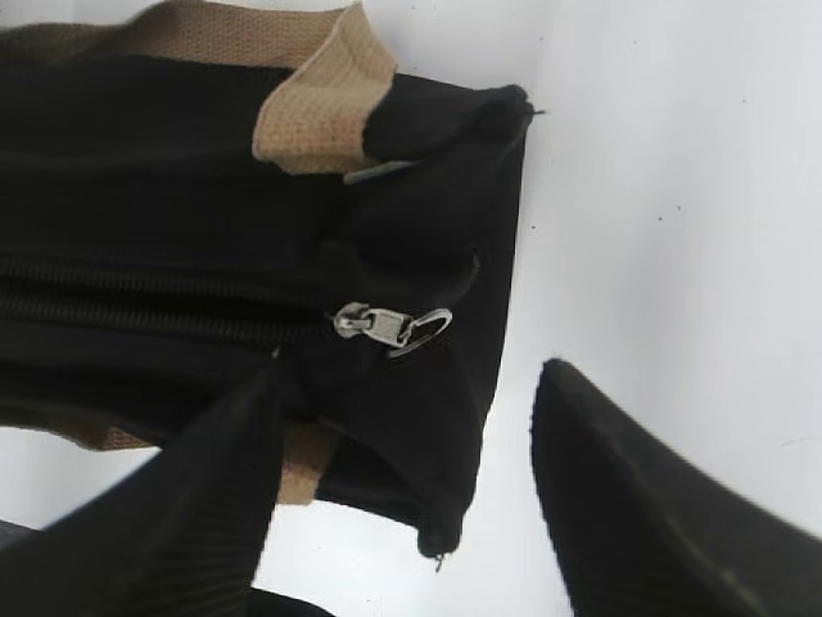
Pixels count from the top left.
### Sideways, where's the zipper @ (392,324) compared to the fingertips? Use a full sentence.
The side offset from the fingertips to the zipper @ (392,324) works out to 0.003 m to the left.

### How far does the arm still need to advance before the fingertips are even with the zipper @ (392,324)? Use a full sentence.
For the fingertips to be even with the zipper @ (392,324), the arm must advance 0.042 m.

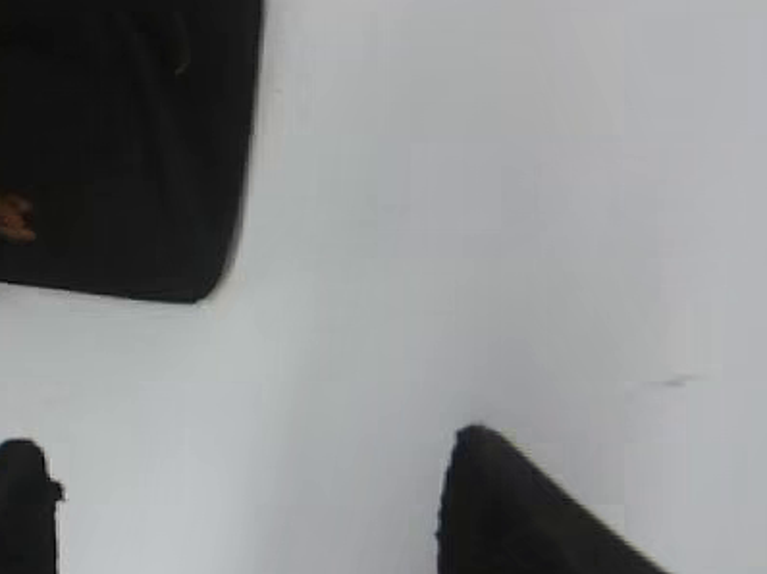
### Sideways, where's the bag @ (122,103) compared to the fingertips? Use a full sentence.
The side offset from the fingertips to the bag @ (122,103) works out to 0.034 m to the left.

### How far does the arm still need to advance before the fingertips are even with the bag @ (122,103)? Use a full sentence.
For the fingertips to be even with the bag @ (122,103), the arm must advance 0.180 m.

